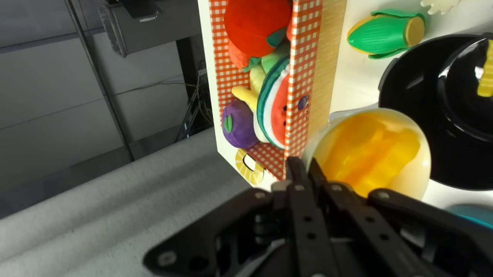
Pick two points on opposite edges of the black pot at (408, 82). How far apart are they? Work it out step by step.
Real size ≈ 11.4 cm
Edge pixels: (435, 37), (435, 181)
Size in the image = 181 - 37 = 144 px
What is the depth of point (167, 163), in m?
1.808
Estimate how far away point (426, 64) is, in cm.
25.3
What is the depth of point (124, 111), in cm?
300.9
